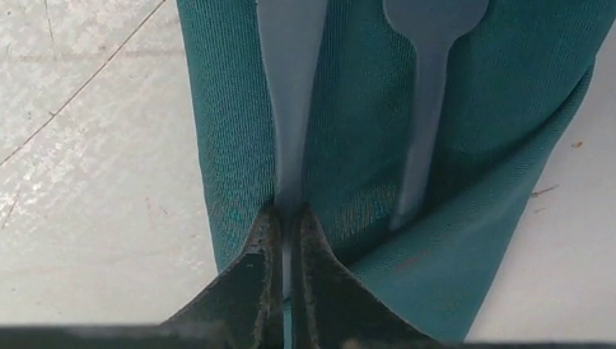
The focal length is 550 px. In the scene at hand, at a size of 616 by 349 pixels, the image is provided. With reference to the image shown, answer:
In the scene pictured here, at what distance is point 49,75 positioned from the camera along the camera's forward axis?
147 mm

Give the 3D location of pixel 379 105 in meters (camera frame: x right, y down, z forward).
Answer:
(0.018, -0.017, 0.137)

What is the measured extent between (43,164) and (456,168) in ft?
0.41

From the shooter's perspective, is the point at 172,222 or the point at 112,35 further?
the point at 172,222

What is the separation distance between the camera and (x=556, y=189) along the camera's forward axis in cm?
16.6

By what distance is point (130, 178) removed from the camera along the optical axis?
17.0cm

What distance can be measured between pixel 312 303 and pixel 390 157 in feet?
0.23

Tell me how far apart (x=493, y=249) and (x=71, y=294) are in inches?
6.14

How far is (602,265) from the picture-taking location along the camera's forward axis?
0.612ft

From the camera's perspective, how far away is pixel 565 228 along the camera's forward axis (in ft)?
0.58

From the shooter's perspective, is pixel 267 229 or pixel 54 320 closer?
pixel 267 229

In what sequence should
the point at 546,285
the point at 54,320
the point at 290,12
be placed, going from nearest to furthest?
the point at 290,12
the point at 546,285
the point at 54,320

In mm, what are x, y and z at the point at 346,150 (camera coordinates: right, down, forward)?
(10, -6, 145)

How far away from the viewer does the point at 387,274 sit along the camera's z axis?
0.17m

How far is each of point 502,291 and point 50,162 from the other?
0.16 m

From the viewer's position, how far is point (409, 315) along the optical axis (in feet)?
0.60

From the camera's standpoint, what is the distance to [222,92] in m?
0.13

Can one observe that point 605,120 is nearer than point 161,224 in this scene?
Yes

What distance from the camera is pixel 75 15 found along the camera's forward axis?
5.31 inches

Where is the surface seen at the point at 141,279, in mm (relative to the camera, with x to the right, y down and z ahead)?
(-62, 39, 203)

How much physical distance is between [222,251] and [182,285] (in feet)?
0.15

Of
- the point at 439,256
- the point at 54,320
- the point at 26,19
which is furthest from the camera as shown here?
the point at 54,320
